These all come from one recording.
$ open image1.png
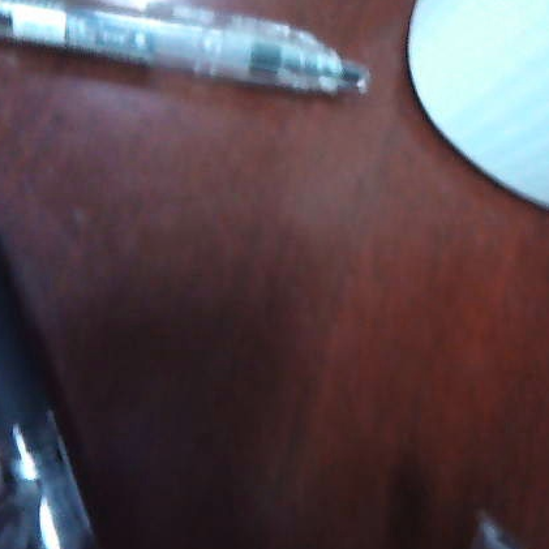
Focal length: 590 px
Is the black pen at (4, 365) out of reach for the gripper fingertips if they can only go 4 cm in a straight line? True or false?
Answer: true
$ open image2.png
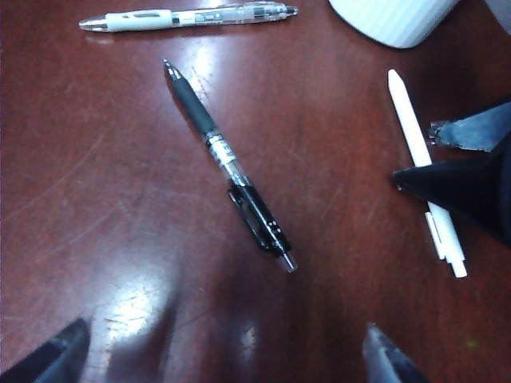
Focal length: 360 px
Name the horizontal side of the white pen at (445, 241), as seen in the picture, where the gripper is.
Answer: left
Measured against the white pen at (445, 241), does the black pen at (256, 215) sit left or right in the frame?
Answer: left
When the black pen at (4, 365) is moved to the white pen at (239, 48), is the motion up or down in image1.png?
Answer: up
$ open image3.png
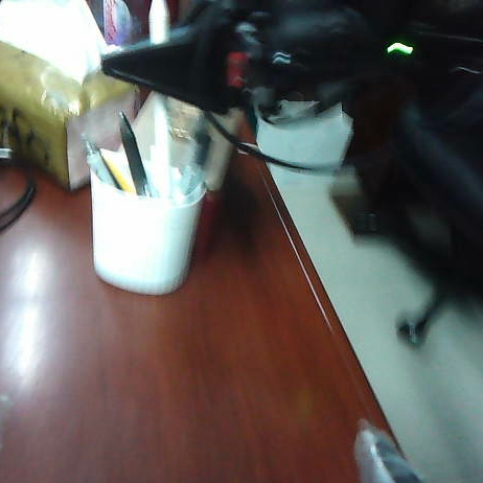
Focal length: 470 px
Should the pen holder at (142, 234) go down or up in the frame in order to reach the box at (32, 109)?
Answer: up
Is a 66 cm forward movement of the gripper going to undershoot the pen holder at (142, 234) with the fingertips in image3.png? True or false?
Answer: false
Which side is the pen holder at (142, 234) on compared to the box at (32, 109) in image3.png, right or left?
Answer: right
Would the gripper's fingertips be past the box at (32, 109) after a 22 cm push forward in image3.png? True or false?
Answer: false
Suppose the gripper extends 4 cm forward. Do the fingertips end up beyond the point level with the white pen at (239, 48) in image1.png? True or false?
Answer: false
